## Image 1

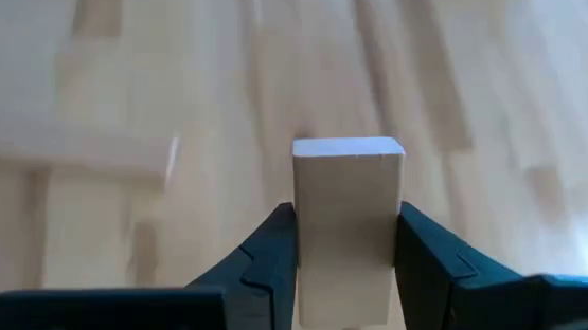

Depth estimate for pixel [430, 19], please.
roughly 31.6 centimeters
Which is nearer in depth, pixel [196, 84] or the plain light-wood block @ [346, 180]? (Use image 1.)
the plain light-wood block @ [346, 180]
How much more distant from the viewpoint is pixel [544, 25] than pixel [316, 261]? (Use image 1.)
roughly 25.6 centimeters
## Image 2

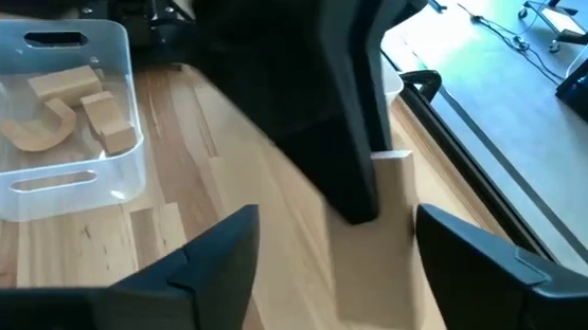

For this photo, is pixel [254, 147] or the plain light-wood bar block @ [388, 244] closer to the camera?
the plain light-wood bar block @ [388, 244]
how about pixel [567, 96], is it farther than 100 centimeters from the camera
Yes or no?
yes
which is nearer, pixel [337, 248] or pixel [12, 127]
pixel [337, 248]
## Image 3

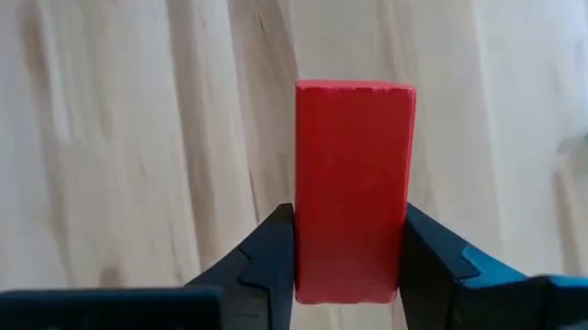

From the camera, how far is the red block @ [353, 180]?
roughly 8.5 centimeters
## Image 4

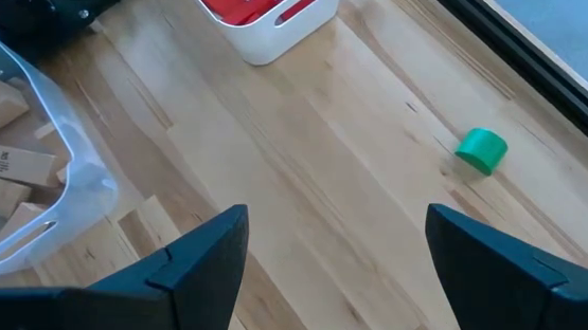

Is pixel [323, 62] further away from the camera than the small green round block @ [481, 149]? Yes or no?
yes
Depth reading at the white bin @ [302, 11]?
roughly 32.4 centimeters
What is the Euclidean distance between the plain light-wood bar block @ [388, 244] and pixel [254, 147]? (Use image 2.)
roughly 33.0 centimeters
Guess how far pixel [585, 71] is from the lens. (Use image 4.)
roughly 120.3 centimeters
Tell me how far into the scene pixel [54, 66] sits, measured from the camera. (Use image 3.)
roughly 24.9 centimeters
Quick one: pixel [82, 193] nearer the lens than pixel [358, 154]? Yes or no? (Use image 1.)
no
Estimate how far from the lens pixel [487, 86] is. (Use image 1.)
roughly 30.9 centimeters
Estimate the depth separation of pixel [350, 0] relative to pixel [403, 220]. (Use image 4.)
roughly 5.8 centimeters
